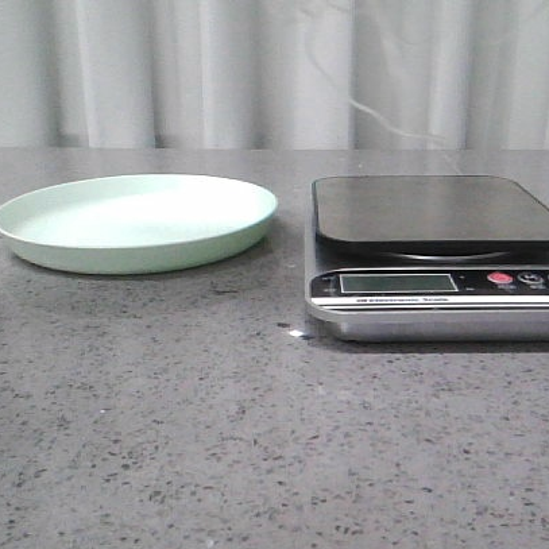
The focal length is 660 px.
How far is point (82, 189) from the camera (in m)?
0.512
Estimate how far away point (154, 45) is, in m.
0.791
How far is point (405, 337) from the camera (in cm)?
29.9
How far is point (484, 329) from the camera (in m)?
0.296
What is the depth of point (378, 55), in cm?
80.3
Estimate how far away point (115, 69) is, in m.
0.735
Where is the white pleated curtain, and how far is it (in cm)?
(320, 74), 73.6 cm
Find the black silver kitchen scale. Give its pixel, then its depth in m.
(422, 274), 0.326 m
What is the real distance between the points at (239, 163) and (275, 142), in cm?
8.1
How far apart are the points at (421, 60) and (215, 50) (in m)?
0.238
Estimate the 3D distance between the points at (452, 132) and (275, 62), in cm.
23.1
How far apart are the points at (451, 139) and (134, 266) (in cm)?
49.7
